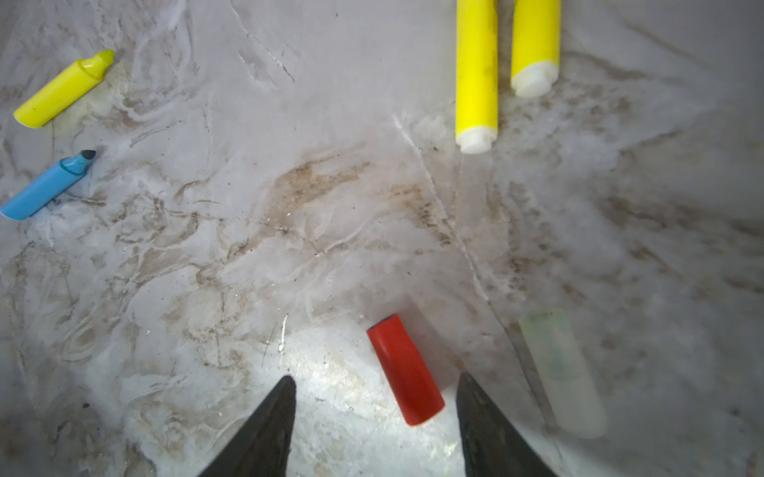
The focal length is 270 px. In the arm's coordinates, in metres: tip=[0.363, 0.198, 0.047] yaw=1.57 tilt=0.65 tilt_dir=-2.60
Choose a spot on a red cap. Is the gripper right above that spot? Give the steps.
Red cap: at (410, 378)
Spot straight below the gripper: (389, 368)
Error right in the image ≈ 0.009 m
Error up in the image ≈ -0.003 m
Image right, in the arm's axes = (cos(yaw), sin(yaw)) = (cos(1.57), sin(1.57)) = (0.001, 1.000)
Image up, in the arm's axes = (-sin(yaw), cos(yaw)) = (-1.000, 0.001)
Move = error right × image right + error up × image up = 0.009 × (0.001, 1.000) + (-0.003) × (-1.000, 0.001) = (0.003, 0.009) m
Target = tip + move = (0.363, 0.198) + (0.003, 0.009) = (0.366, 0.207) m
Distance to move = √(0.003² + 0.009²) = 0.009 m
Lined up (within 0.02 m)? 0.009 < 0.02, so yes
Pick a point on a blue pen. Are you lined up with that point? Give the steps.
Blue pen: at (70, 169)
Spot straight below the gripper: (389, 368)
Error right in the image ≈ -0.248 m
Error up in the image ≈ 0.106 m
Image right, in the arm's axes = (cos(yaw), sin(yaw)) = (cos(1.57), sin(1.57)) = (0.001, 1.000)
Image up, in the arm's axes = (-sin(yaw), cos(yaw)) = (-1.000, 0.001)
Move = error right × image right + error up × image up = -0.248 × (0.001, 1.000) + 0.106 × (-1.000, 0.001) = (-0.106, -0.248) m
Target = tip + move = (0.363, 0.198) + (-0.106, -0.248) = (0.257, -0.050) m
Distance to move = √((-0.106)² + (-0.248)²) = 0.270 m
Lined up (within 0.02 m)? 0.270 ≥ 0.02, so no
